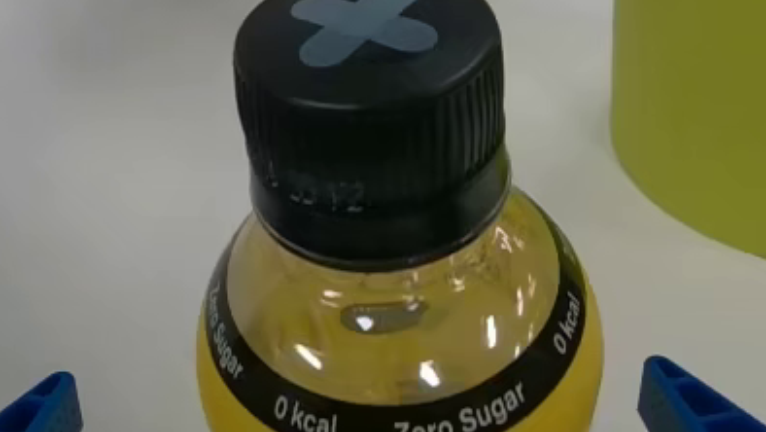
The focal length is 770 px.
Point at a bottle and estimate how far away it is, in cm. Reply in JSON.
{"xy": [403, 374], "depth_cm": 9.3}
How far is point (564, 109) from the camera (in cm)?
39.6
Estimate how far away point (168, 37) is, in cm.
48.3
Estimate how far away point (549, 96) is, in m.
0.405
